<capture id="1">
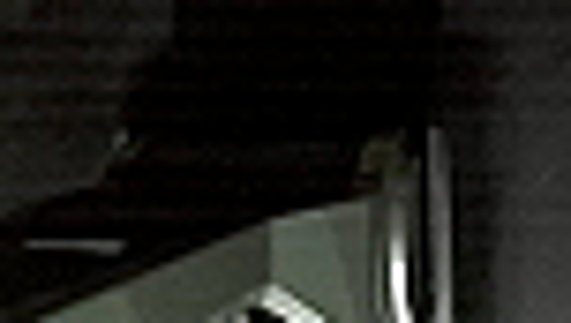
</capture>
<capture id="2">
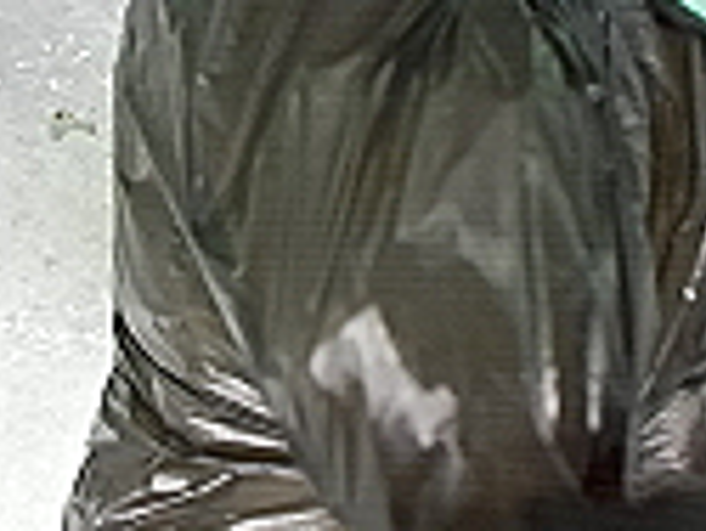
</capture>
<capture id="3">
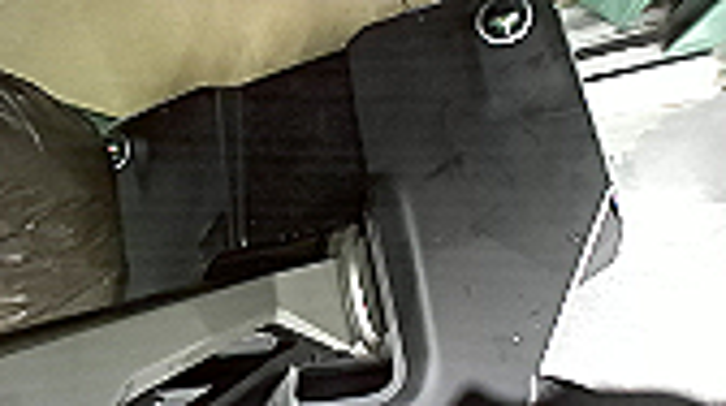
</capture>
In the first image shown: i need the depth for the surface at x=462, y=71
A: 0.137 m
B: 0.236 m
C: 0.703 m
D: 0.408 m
D
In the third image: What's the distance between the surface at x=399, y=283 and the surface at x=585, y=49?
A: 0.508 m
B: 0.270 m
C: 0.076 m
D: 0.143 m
A
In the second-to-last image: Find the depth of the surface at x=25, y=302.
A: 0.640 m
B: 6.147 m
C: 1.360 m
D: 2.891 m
A
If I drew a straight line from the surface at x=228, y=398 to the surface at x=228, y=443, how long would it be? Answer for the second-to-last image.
0.013 m.
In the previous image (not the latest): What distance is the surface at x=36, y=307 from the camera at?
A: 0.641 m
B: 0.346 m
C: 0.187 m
A
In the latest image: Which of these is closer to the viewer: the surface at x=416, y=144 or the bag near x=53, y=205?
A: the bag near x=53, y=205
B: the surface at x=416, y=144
A
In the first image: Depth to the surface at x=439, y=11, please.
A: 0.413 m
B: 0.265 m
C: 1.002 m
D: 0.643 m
A
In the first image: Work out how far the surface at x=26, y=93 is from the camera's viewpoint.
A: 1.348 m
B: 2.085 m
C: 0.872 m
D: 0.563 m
D
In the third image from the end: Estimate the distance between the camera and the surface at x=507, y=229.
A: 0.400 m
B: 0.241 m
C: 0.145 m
A
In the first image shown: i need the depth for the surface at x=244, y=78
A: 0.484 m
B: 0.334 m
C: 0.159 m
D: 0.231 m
A
